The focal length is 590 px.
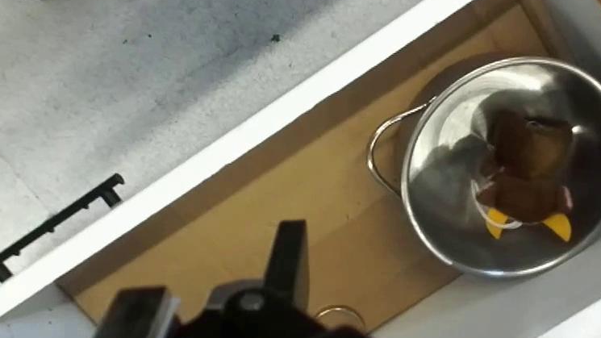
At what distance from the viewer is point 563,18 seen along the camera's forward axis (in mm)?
301

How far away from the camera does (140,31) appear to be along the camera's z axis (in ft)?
2.846

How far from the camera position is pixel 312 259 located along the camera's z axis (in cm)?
36.4

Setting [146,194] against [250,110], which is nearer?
[146,194]

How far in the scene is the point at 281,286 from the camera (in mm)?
120

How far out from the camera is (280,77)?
0.867 m

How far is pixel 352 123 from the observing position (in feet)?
1.119

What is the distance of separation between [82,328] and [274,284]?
0.927 feet

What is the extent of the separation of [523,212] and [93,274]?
0.833 ft

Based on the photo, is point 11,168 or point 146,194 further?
point 11,168

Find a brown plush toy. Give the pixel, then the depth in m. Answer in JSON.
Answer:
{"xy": [529, 155], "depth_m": 0.314}

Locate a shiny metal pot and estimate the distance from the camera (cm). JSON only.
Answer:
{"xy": [447, 182], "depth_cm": 32.8}

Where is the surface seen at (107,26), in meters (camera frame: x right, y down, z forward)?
(-0.266, -0.199, 0.869)

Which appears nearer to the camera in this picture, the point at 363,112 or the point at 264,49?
the point at 363,112

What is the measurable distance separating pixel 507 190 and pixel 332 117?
107 millimetres

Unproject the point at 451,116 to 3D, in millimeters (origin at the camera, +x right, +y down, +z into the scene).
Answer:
(85, -30, 325)

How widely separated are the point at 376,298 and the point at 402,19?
185 mm

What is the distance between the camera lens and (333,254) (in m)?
0.363

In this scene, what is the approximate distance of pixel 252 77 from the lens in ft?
2.853
